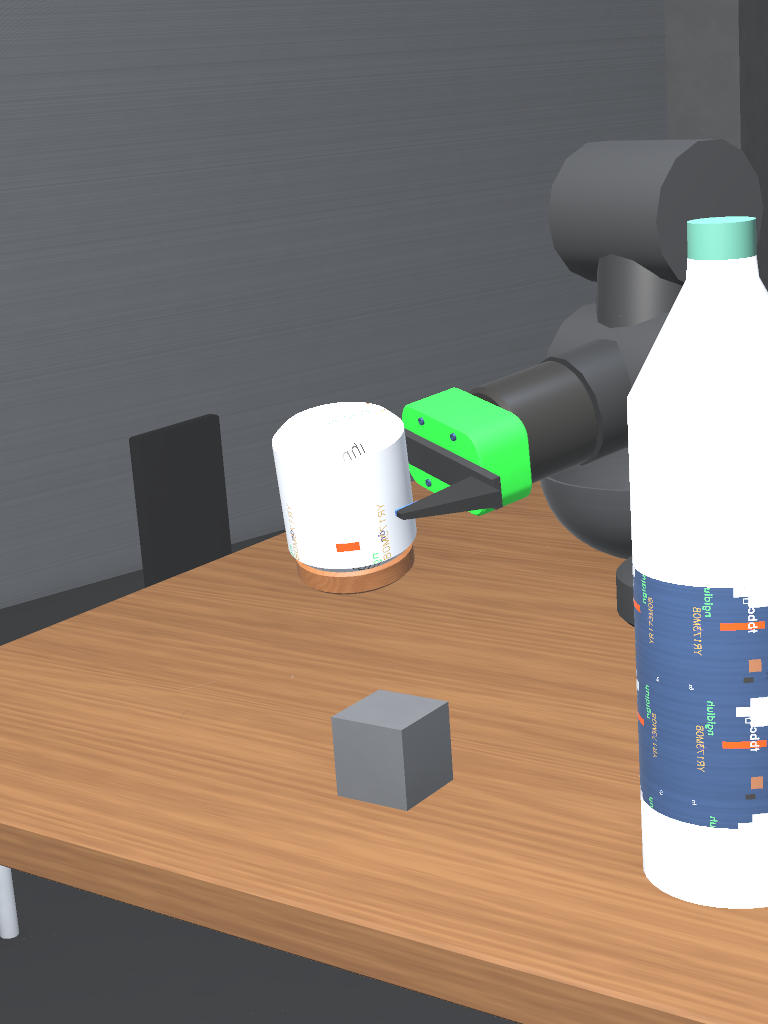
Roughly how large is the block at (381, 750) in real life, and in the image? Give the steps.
Physical size ≈ 6.4 cm
Endpoints: (334, 753), (450, 746)
Apparent size = √((450 - 334)² + (753 - 746)²) = 116 px
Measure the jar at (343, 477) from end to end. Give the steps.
Physical size ≈ 11.4 cm
Endpoints: (333, 403), (360, 592)
Apparent size = √((360 - 333)² + (592 - 403)²) = 191 px
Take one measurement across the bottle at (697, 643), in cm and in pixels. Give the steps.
Physical size ≈ 31.4 cm
Endpoints: (697, 219), (697, 903)
Apparent size = 903 - 219 = 684 px
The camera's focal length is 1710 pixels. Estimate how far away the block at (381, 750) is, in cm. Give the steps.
Distance from the camera = focal length · physical size / apparent size = 1710 · 6.4 / 116 = 94.3 cm
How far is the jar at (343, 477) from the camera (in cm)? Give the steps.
Distance from the camera = focal length · physical size / apparent size = 1710 · 11.4 / 191 = 102.1 cm
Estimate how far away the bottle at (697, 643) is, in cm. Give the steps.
Distance from the camera = focal length · physical size / apparent size = 1710 · 31.4 / 684 = 78.5 cm
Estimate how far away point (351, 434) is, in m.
0.980
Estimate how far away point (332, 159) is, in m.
4.689
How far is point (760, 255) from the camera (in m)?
2.867
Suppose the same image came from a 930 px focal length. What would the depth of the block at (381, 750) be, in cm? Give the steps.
Distance from the camera = focal length · physical size / apparent size = 930 · 6.4 / 116 = 51.3 cm
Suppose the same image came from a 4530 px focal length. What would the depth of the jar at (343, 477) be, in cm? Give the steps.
Distance from the camera = focal length · physical size / apparent size = 4530 · 11.4 / 191 = 270.4 cm
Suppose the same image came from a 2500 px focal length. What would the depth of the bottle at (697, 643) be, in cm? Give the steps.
Distance from the camera = focal length · physical size / apparent size = 2500 · 31.4 / 684 = 114.8 cm
